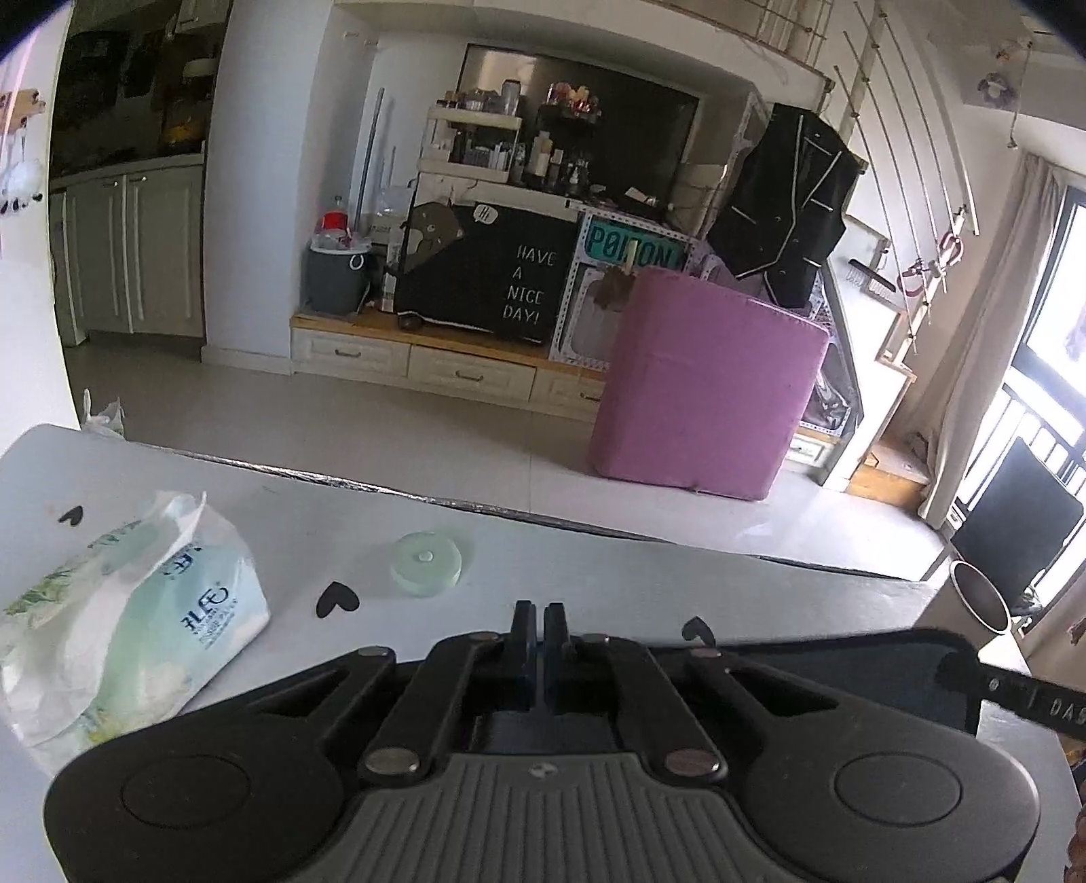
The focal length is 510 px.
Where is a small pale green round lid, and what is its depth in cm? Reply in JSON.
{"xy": [426, 562], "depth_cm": 33.8}
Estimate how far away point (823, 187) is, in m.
1.323
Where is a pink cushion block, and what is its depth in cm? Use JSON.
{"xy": [706, 381], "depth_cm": 162.5}
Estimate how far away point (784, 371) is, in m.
1.624
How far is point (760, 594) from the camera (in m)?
0.410
